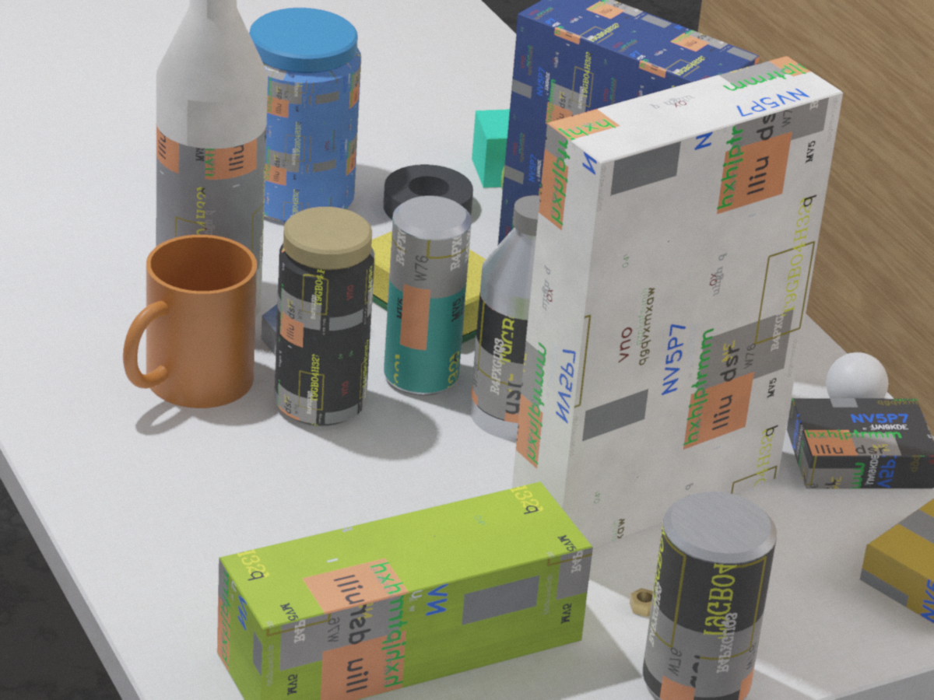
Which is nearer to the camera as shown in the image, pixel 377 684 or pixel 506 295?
pixel 377 684

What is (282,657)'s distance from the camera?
58.28 inches

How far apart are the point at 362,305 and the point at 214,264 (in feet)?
0.43

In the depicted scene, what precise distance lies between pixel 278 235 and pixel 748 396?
17.45 inches

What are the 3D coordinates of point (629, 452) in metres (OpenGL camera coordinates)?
(0.102, -0.065, -1.632)

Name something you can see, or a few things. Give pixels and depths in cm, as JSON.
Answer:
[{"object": "jar", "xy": [324, 316], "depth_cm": 169.6}, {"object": "can", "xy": [708, 598], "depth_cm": 148.4}]

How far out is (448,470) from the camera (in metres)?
1.72

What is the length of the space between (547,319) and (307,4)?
778 millimetres

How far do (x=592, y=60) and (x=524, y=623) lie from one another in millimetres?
427

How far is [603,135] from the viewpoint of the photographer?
1.51 meters

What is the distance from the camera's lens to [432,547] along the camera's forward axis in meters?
1.53

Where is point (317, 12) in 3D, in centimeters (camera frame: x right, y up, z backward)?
(-11.2, 25.4, -194.5)

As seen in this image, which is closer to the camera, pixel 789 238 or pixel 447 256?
pixel 789 238

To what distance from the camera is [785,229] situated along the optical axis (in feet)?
5.28

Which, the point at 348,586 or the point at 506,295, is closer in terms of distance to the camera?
the point at 348,586

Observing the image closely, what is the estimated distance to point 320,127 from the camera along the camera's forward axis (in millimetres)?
1918

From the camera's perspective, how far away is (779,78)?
1583 mm

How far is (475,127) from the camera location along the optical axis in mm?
2046
